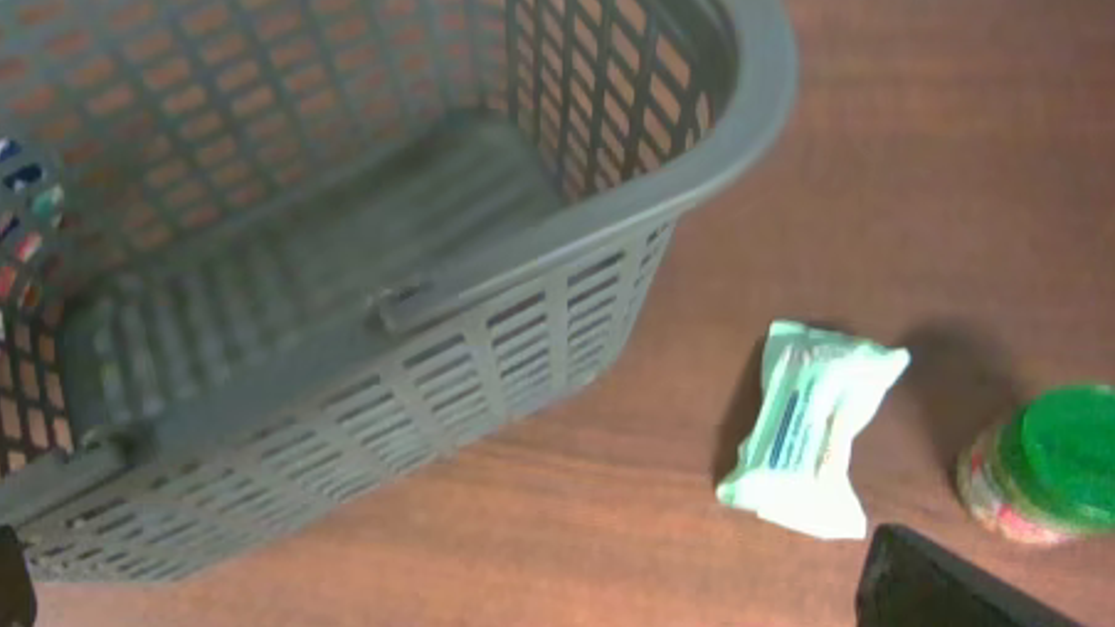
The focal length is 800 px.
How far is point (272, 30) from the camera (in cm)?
49.3
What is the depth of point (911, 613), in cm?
8.3
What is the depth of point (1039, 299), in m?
0.50
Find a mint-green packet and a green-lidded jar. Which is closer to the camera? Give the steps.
Mint-green packet: pixel (810, 425), depth: about 44.7 cm
Green-lidded jar: pixel (1064, 460), depth: about 37.9 cm
Comparison: 37.9 < 44.7
Answer: green-lidded jar
